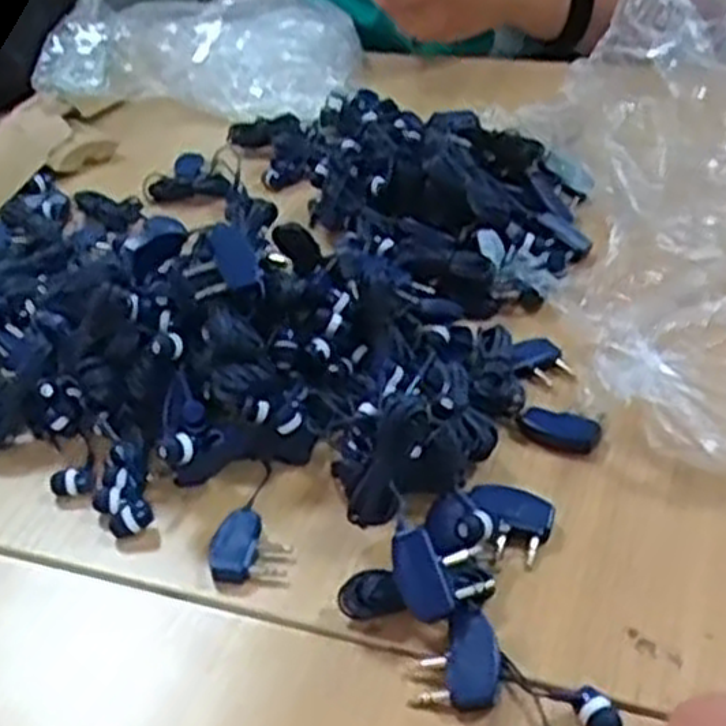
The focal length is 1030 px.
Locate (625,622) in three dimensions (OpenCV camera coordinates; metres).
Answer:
(0.097, 0.096, 0.383)

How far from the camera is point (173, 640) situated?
392 mm

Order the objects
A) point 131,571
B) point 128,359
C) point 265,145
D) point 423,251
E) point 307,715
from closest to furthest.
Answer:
1. point 307,715
2. point 131,571
3. point 128,359
4. point 423,251
5. point 265,145

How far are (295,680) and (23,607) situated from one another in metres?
0.120

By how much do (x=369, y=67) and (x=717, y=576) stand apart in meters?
0.615

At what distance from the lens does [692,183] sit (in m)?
0.580

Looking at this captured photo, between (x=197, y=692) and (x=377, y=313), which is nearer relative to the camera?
(x=197, y=692)

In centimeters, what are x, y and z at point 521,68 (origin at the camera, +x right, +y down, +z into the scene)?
(12.9, -23.9, 84.4)

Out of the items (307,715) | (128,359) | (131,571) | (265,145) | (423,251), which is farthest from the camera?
(265,145)

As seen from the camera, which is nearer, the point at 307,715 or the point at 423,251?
the point at 307,715

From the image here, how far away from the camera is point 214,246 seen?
0.487m

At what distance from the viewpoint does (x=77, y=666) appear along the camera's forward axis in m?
0.386

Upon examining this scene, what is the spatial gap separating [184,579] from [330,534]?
2.48 inches

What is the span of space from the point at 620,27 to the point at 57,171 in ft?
1.350

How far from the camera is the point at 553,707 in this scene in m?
0.352

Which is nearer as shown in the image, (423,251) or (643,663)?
(643,663)

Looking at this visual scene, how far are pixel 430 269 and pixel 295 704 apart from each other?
272 millimetres

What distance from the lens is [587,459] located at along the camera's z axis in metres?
0.457

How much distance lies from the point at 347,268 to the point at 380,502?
0.141 m

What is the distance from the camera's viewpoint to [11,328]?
560 mm

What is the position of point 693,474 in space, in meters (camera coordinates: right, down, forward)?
(0.141, 0.048, 0.443)

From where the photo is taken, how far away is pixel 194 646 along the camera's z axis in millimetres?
389

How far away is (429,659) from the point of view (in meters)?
0.372
